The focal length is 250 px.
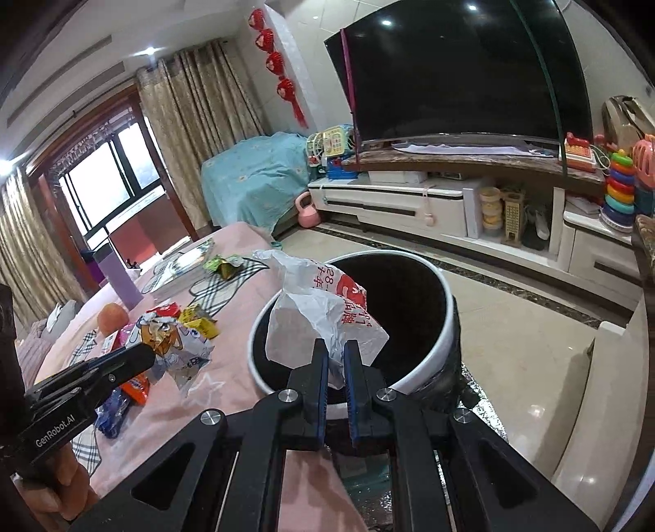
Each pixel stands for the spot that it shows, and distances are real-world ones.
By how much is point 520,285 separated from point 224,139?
270.8cm

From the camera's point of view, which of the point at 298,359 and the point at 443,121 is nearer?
the point at 298,359

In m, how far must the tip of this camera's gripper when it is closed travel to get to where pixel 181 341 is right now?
0.107

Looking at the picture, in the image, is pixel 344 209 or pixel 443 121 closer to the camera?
pixel 443 121

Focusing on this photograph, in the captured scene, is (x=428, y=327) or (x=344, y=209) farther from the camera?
(x=344, y=209)

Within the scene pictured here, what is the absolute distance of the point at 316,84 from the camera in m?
1.454

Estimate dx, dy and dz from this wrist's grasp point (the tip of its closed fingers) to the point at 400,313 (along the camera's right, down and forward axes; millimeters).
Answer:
(86, 4, 182)

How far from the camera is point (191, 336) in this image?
15.5 centimetres

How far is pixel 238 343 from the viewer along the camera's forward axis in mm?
278

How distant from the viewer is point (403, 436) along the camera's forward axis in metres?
0.058

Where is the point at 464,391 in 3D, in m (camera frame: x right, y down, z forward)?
(0.112, 0.095, 0.180)

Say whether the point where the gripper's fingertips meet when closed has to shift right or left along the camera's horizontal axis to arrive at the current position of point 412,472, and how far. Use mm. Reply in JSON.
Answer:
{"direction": "right", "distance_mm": 18}

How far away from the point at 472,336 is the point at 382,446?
0.782 meters

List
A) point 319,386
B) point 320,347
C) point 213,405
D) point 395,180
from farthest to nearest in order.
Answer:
point 395,180 > point 213,405 > point 320,347 > point 319,386

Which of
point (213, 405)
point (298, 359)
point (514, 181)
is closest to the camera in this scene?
point (298, 359)

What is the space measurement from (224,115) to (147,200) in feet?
6.785

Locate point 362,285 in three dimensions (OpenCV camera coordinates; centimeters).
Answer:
(3.8, 0.5, 32.1)

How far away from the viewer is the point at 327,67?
127.3 cm

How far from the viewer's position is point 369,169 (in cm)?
116.4

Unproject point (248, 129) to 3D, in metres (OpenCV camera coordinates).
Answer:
(-0.898, -1.617, 2.222)

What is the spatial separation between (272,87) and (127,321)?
2.321 m

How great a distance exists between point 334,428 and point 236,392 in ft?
0.379

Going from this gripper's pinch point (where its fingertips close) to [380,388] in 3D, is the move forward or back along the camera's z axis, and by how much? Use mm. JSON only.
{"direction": "back", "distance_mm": 46}

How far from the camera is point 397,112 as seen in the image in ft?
3.363

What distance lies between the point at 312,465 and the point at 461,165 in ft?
3.182

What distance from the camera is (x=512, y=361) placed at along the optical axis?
574 mm

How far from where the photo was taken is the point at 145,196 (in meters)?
2.950
